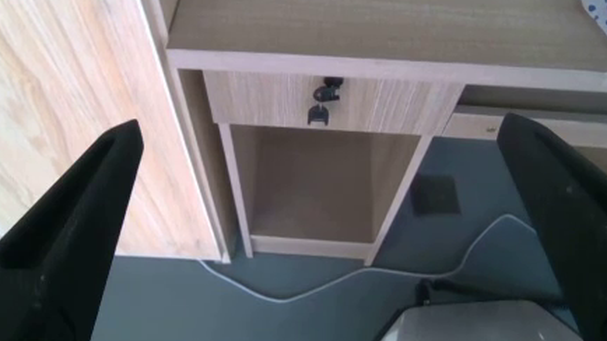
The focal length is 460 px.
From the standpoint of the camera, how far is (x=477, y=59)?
0.458 metres

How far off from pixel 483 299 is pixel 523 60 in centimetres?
71.4

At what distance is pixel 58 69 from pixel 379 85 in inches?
13.59

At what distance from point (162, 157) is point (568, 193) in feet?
1.867

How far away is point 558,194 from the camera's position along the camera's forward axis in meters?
0.108

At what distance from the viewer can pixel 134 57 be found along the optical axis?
458 millimetres

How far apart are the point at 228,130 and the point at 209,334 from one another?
541 millimetres

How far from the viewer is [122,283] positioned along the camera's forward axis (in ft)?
3.326

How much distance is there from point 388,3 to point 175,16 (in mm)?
225

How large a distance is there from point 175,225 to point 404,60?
0.524 m

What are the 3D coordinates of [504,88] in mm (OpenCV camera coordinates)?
(226, -93, 537)

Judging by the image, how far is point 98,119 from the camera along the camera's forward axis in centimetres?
54.7

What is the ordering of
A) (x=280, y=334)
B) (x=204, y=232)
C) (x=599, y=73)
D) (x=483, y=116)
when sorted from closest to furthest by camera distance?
(x=599, y=73) → (x=483, y=116) → (x=204, y=232) → (x=280, y=334)

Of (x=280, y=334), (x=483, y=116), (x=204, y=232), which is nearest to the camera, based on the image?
(x=483, y=116)

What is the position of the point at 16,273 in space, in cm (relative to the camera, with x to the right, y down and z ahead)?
(-5.0, 1.8, 7.8)

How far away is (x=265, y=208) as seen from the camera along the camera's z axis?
0.984 metres

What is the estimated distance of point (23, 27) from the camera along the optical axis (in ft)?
1.391

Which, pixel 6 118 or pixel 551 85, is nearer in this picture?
pixel 551 85

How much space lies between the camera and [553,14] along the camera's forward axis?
1.637ft

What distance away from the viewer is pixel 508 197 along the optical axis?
1.174 metres

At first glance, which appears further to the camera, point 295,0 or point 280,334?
point 280,334

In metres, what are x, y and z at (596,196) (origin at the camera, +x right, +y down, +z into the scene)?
(0.061, 0.005, 0.101)

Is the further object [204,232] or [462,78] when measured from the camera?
[204,232]
